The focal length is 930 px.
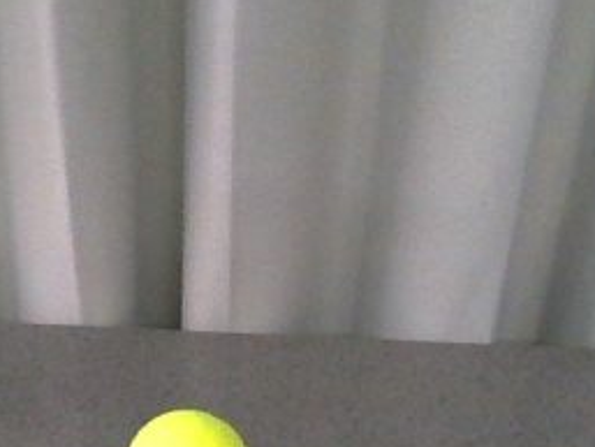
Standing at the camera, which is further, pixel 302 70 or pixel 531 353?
pixel 531 353

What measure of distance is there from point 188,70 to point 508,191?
0.753ft

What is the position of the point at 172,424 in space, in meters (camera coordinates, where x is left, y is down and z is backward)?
(0.065, 0.105, -0.472)

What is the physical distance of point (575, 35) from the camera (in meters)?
0.633

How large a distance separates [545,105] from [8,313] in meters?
0.419

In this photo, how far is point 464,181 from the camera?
65.2cm

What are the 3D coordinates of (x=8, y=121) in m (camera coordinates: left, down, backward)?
(0.198, -0.070, -0.625)

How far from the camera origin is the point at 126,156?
649mm

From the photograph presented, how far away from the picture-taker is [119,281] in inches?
27.16

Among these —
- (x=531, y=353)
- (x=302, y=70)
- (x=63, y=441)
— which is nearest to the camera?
(x=63, y=441)

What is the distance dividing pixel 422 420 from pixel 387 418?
2.2 cm

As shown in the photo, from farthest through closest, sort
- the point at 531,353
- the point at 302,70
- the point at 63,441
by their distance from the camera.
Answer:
the point at 531,353 → the point at 302,70 → the point at 63,441

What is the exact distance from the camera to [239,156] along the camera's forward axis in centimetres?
62.7

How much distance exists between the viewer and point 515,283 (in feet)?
2.335

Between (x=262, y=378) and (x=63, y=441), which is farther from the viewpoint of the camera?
(x=262, y=378)

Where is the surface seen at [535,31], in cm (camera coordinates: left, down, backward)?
(-14.2, -11.5, -60.1)

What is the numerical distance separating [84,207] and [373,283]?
0.225 metres

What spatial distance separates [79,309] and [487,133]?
1.031 feet

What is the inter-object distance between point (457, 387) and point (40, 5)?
373mm

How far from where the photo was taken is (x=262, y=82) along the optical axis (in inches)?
24.07

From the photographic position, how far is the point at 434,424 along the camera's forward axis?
0.599 m

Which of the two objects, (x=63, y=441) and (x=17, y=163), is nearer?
(x=63, y=441)

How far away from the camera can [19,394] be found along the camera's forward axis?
1.947ft
